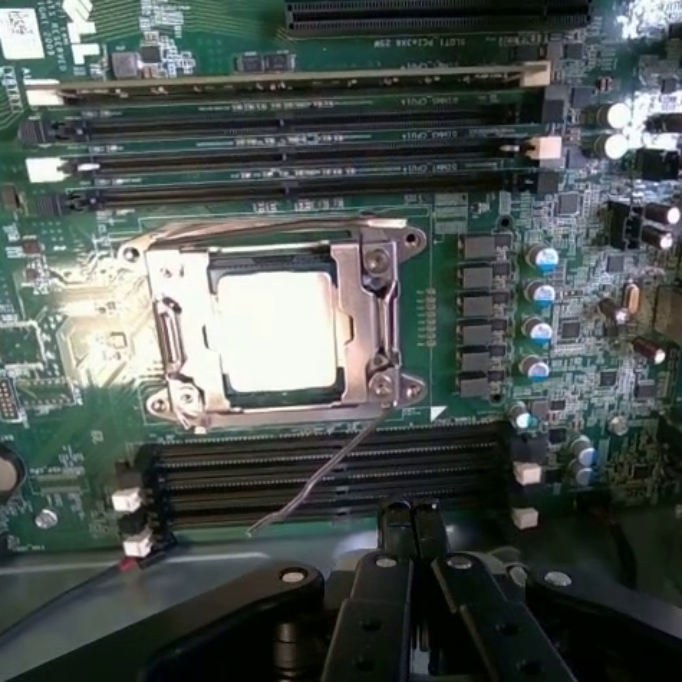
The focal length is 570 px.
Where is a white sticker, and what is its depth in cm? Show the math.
Location: (17, 27)
Endpoints: (0, 37), (38, 29)
Size in pixels = √((38 - 0)² + (37 - 29)²) = 39 px
Real size ≈ 1.1 cm
Distance from the camera = focal length · real size / size in pixels = 570 · 1.1 / 39 = 16.1 cm
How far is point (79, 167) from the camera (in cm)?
17.0
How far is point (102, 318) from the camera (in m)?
0.195
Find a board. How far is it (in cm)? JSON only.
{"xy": [46, 374], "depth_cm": 20.1}
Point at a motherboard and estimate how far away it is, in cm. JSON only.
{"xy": [239, 230], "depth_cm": 18.5}
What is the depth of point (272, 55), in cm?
16.9
